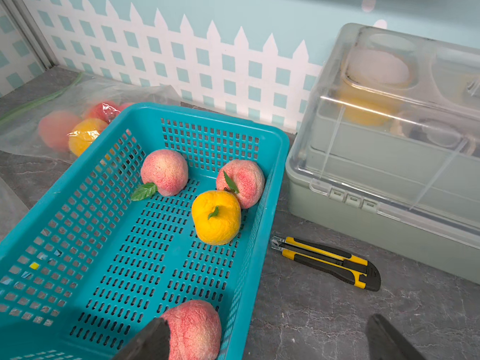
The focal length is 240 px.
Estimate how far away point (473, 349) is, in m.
0.310
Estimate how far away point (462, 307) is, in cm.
34.0
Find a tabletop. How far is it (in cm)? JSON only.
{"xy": [336, 346], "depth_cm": 30.3}
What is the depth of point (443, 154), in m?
0.248
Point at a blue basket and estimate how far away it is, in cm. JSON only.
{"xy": [187, 114], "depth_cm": 38.3}
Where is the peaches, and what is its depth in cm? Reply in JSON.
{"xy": [165, 172], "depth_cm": 36.8}
